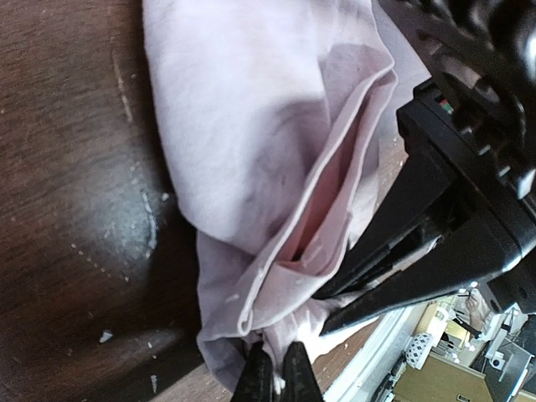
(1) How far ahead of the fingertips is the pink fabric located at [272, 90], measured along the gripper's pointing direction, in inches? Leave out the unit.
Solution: 0.5
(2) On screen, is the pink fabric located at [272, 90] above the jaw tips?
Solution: yes
